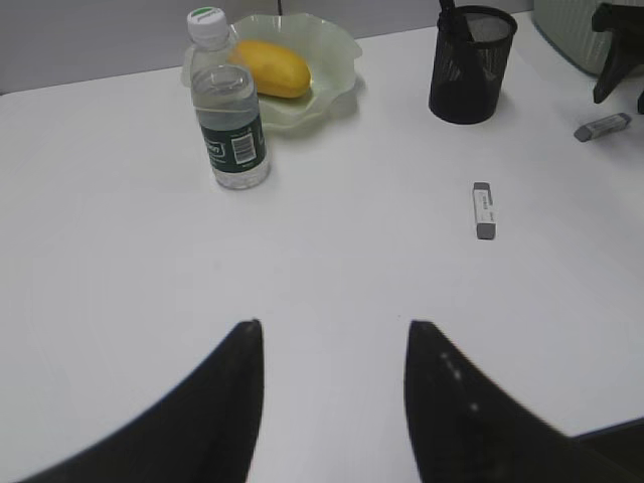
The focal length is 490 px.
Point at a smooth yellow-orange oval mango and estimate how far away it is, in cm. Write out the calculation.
Position in the image: (280, 72)
Endpoints: (266, 94), (277, 45)
Size in the image = √((277 − 266)² + (94 − 45)²) = 50 px
Physical size ≈ 6.1 cm
Depth = focal length × physical size ÷ size in the image = 490 × 6.1 ÷ 50 = 59.8 cm
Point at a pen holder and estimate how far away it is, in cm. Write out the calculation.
Position in the image: (468, 65)
Endpoints: (436, 55), (503, 73)
Size in the image = √((503 − 436)² + (73 − 55)²) = 69 px
Physical size ≈ 7.3 cm
Depth = focal length × physical size ÷ size in the image = 490 × 7.3 ÷ 69 = 51.8 cm
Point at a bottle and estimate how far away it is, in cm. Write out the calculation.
Position in the image: (222, 86)
Endpoints: (194, 103), (256, 92)
Size in the image = √((256 − 194)² + (103 − 92)²) = 63 px
Physical size ≈ 5.5 cm
Depth = focal length × physical size ÷ size in the image = 490 × 5.5 ÷ 63 = 42.8 cm
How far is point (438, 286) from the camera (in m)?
0.419
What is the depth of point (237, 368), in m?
0.093
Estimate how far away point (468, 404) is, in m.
0.081
